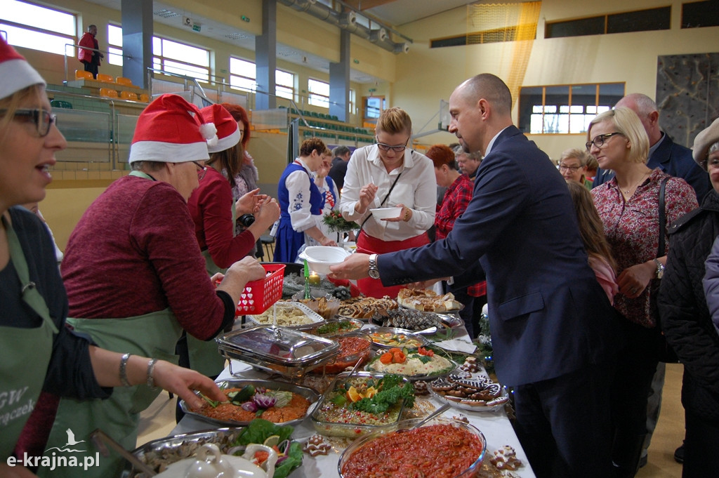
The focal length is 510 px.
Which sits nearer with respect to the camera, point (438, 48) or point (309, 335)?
point (309, 335)

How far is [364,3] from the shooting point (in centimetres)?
1554

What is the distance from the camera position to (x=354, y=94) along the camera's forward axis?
760 inches

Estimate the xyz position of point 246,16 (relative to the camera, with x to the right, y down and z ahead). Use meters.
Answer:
(-2.75, -5.44, 12.55)

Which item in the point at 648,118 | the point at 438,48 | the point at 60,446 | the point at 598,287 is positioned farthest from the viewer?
the point at 438,48

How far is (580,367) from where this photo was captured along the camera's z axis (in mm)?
1506

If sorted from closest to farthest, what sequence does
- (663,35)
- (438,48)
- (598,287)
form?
1. (598,287)
2. (663,35)
3. (438,48)

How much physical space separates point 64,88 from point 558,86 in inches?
509

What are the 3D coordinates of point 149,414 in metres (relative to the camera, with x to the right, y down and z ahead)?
(-1.25, 1.05, 3.07)

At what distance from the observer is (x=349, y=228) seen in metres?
4.52

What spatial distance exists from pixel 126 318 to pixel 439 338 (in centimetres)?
128

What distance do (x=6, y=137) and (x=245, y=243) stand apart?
1240 millimetres

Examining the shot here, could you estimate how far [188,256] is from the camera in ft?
4.10

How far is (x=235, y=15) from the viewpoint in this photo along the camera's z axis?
40.3 feet

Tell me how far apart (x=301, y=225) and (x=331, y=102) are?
509 inches

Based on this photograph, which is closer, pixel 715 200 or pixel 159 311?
pixel 159 311

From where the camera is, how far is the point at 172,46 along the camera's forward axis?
12.8 metres

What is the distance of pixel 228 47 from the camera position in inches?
560

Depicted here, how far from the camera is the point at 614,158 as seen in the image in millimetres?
2158

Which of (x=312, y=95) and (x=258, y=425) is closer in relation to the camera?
(x=258, y=425)

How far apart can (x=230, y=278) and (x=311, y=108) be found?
15855 millimetres

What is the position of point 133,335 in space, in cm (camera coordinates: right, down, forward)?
(-55, 23, 124)

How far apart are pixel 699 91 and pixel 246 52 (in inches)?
482
